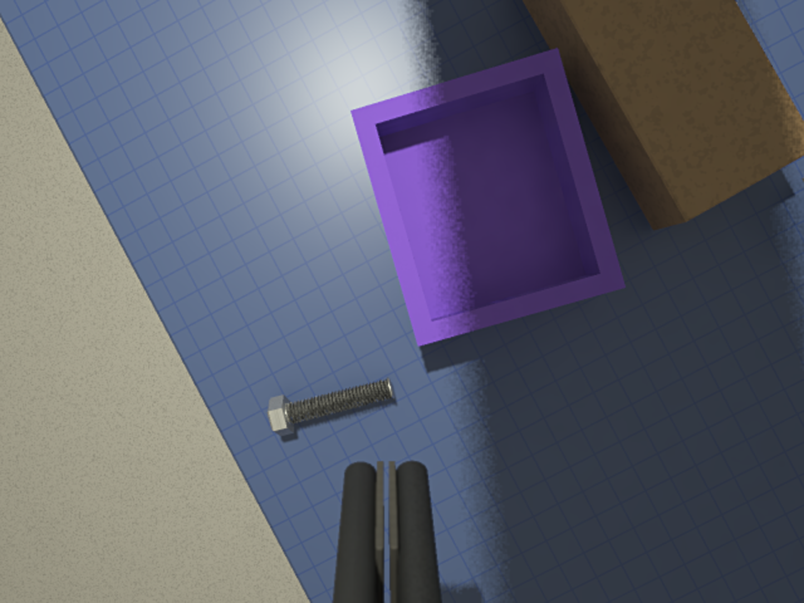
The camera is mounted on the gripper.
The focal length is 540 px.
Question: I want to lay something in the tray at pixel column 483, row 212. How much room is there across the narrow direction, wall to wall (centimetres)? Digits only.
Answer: 7

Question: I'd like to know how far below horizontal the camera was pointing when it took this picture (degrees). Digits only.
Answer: 88

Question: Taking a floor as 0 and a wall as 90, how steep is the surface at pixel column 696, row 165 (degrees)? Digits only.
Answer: 0

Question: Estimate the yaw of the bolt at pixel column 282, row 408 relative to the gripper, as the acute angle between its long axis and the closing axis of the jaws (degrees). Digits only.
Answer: 14

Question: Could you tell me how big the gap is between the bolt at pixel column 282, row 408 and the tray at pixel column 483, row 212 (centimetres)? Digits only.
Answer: 2

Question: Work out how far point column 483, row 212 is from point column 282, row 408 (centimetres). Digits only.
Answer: 12

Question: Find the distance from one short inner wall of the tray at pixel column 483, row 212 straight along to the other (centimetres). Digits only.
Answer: 8

